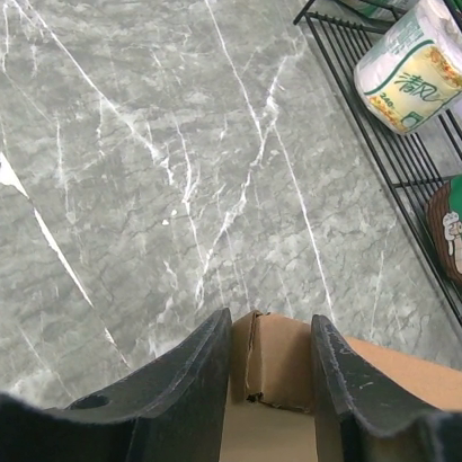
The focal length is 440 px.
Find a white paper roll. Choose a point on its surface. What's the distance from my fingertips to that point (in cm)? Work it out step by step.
Where the fingertips would meet: at (271, 324), depth: about 14.9 cm
White paper roll: at (421, 67), depth: about 41.3 cm
Forward = object depth - fingertip depth = 41.3 - 14.9 = 26.4 cm
Right of the fingertips: about 13.1 cm
Down from the fingertips: about -21.1 cm
Straight-line distance = sqrt(forward^2 + right^2 + down^2) = sqrt(26.4^2 + 13.1^2 + (-21.1)^2) = 36.2 cm
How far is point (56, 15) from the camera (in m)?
0.30
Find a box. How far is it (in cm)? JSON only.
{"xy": [269, 429], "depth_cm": 15.7}
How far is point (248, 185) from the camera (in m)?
0.34
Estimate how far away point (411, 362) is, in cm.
17.2
